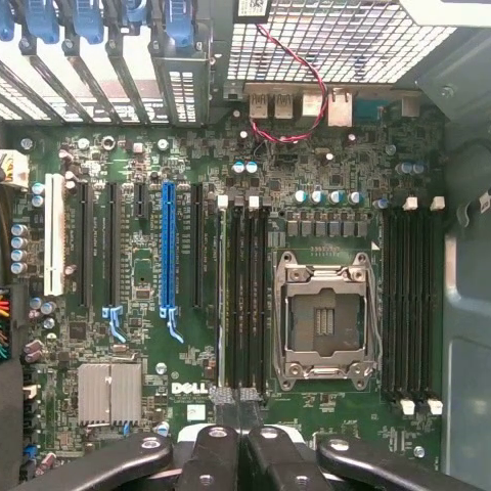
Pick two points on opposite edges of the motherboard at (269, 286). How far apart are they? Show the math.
Physical size: about 31.0 cm
Endpoints: (28, 285), (440, 287)
Size in pixels = sqrt((440 - 28)^2 + (287 - 285)^2) = 412 px
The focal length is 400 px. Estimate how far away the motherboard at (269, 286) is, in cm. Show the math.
Distance = focal length * physical size / size in pixels = 400 * 31.0 / 412 = 30.1 cm
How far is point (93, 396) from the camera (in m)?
0.29
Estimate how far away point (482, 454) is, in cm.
26.4
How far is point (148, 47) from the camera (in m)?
0.19
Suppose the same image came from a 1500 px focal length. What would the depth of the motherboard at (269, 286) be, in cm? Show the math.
Distance = focal length * physical size / size in pixels = 1500 * 31.0 / 412 = 112.9 cm
